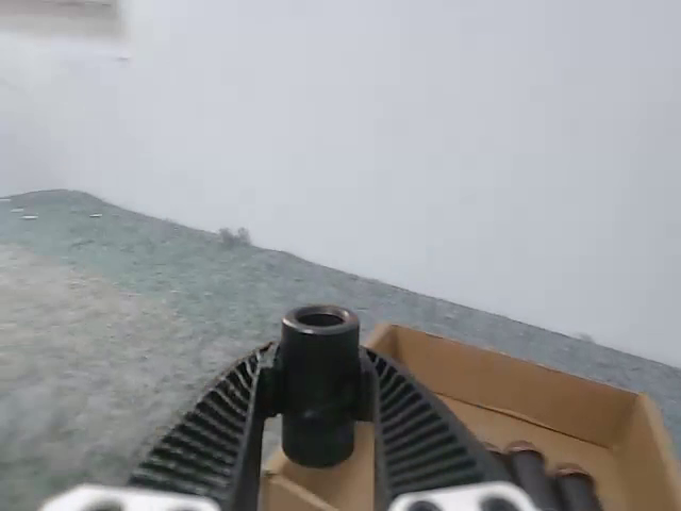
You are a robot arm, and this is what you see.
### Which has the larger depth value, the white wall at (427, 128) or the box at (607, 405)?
white wall

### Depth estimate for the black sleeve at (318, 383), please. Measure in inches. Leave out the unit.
4.4

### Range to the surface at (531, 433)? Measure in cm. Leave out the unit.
28.1

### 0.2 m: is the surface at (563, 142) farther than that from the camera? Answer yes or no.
yes

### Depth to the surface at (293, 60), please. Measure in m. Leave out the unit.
0.478

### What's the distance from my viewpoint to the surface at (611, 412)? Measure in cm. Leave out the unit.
27.0

